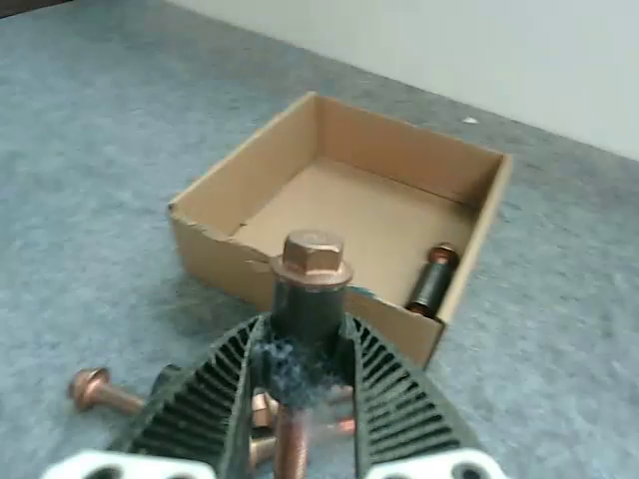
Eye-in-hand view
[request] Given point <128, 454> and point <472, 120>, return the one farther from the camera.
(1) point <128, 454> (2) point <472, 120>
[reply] 2
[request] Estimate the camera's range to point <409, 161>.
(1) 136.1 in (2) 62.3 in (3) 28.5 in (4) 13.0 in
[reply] 4
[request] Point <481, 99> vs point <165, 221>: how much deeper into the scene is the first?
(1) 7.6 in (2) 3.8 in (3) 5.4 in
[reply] 3
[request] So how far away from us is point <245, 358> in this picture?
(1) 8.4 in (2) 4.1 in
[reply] 2
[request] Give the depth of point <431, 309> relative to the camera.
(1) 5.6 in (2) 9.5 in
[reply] 2
